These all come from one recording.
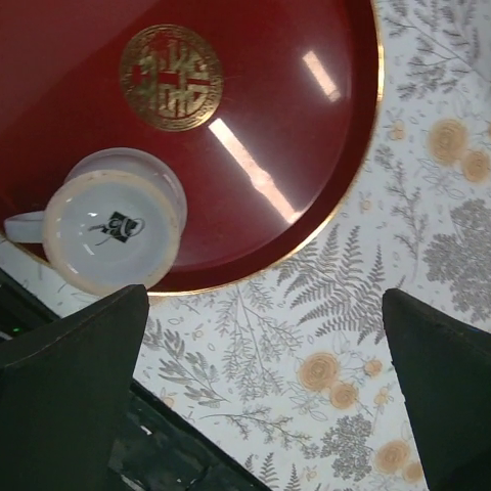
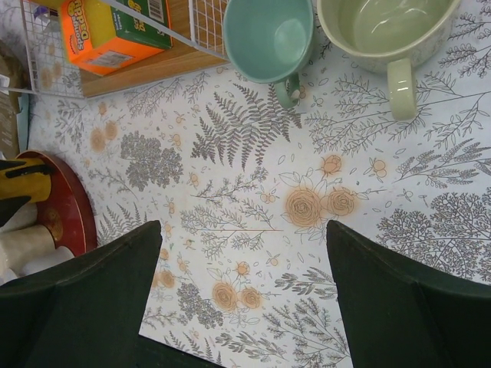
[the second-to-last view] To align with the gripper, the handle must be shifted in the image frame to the right.
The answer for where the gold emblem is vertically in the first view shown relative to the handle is up.
